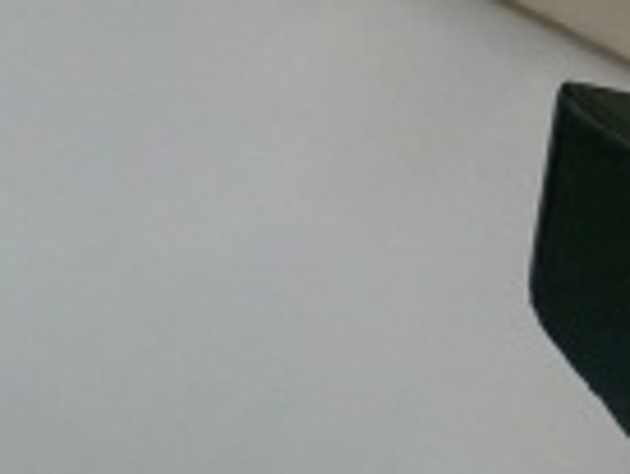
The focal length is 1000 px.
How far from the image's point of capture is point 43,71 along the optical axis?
341mm

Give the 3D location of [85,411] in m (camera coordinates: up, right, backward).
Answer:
(-0.044, -0.059, -0.249)

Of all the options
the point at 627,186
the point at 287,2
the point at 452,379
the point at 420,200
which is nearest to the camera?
the point at 627,186

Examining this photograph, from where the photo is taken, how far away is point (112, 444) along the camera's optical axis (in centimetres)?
24.5

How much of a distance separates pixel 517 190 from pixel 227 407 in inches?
5.63

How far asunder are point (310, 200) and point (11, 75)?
0.113 m

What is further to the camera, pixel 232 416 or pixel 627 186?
pixel 232 416

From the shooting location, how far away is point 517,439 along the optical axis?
27.7cm

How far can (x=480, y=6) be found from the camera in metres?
0.440

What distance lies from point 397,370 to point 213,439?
0.193ft

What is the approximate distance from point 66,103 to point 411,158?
0.120 meters

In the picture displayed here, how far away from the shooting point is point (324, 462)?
0.843 feet

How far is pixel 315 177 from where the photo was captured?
33.4cm

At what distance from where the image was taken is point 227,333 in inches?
10.98

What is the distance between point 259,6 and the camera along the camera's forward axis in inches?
15.84

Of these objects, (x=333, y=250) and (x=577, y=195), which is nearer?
(x=577, y=195)

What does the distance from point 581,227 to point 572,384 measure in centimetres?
20.2

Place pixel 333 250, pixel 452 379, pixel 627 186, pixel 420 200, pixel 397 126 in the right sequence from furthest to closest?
pixel 397 126, pixel 420 200, pixel 333 250, pixel 452 379, pixel 627 186

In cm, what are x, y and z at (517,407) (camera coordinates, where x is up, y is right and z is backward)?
(-4.7, 5.4, -28.4)

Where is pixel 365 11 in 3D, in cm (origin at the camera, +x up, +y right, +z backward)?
(9.3, 2.0, -41.6)

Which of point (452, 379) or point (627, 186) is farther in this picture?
point (452, 379)

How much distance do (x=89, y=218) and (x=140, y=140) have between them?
4.2 centimetres

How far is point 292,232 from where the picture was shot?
1.026 feet
